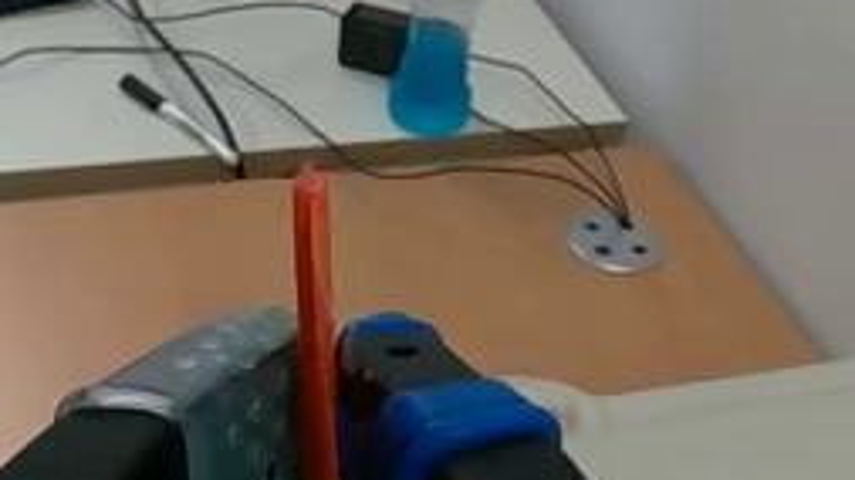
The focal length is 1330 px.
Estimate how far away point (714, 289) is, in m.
1.00
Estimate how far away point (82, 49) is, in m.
1.09
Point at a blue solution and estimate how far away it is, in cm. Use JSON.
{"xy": [427, 96], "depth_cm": 107.6}
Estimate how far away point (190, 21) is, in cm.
115.4
